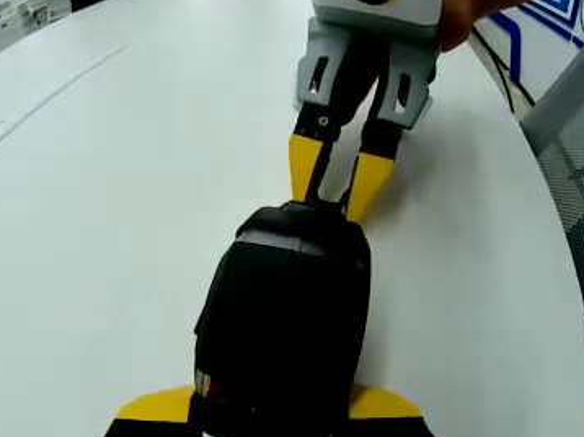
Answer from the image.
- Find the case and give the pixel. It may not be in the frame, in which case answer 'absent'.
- [281, 325]
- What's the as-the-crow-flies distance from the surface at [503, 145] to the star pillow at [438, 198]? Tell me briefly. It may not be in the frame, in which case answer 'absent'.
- absent
